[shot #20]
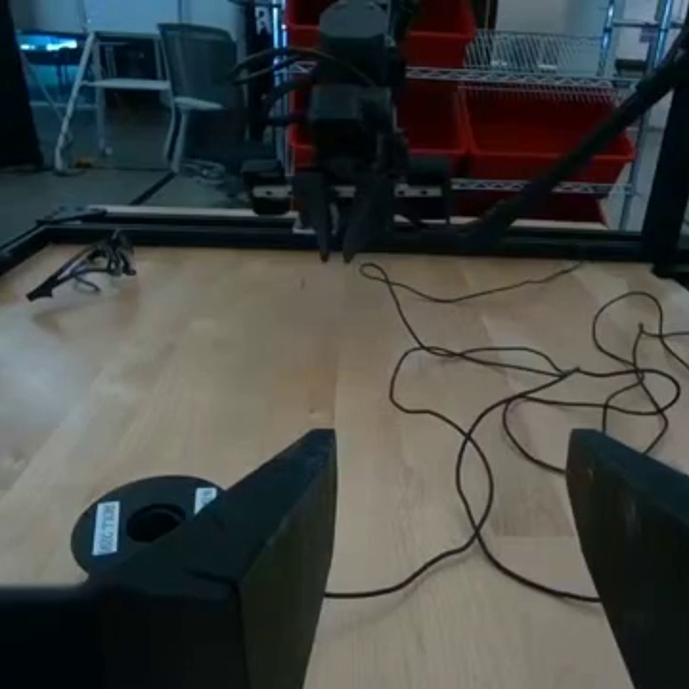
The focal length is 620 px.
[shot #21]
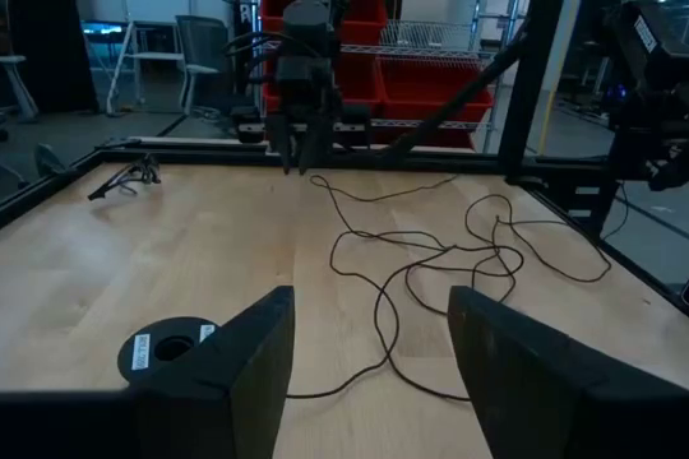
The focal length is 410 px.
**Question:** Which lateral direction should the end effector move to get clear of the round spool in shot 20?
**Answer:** Right.

